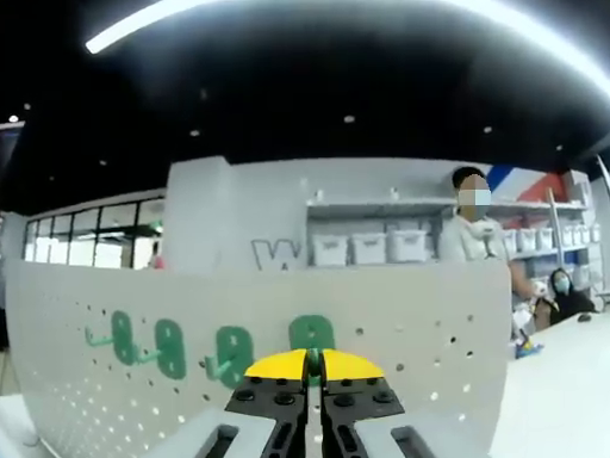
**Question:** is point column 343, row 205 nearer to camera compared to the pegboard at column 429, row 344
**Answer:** No.

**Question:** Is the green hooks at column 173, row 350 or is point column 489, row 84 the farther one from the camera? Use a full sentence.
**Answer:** Depth comparison of the green hooks at column 173, row 350 and point column 489, row 84: the farther is point column 489, row 84.

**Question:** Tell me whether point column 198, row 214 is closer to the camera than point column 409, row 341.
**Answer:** No.

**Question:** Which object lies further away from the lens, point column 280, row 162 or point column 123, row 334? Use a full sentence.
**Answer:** Of point column 280, row 162 and point column 123, row 334, the more remote from the camera is point column 280, row 162.

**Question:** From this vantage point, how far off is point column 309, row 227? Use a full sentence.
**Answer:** The z-distance from the camera to point column 309, row 227 is 2.38m.

